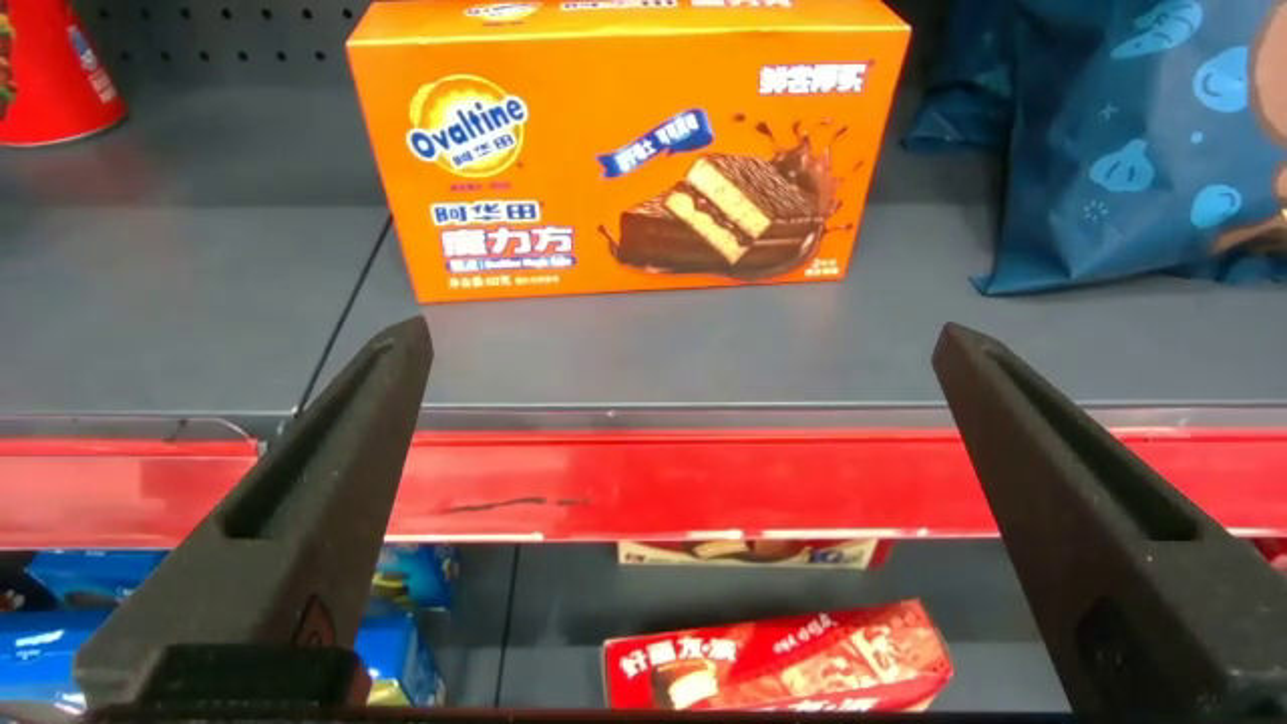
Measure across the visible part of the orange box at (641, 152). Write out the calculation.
Actual size: about 18.6 cm
Edge pixels: (375, 152), (877, 152)
Apparent size = 877 - 375 = 502 px
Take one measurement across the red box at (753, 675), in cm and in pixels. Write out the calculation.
Actual size: about 25.8 cm
Edge pixels: (609, 695), (948, 650)
Apparent size = sqrt((948 - 609)^2 + (695 - 650)^2) = 342 px
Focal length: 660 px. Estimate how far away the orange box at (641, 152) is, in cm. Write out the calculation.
Distance from the camera = focal length * actual size / apparent size = 660 * 18.6 / 502 = 24.5 cm
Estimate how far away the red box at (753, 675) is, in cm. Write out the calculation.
Distance from the camera = focal length * actual size / apparent size = 660 * 25.8 / 342 = 49.8 cm
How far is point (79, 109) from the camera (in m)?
0.37
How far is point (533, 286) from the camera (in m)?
0.27
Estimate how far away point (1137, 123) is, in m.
0.25
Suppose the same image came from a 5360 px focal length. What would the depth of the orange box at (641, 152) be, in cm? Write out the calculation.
Distance from the camera = focal length * actual size / apparent size = 5360 * 18.6 / 502 = 198.6 cm
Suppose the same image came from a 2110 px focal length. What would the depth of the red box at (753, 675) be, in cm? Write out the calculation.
Distance from the camera = focal length * actual size / apparent size = 2110 * 25.8 / 342 = 159.2 cm
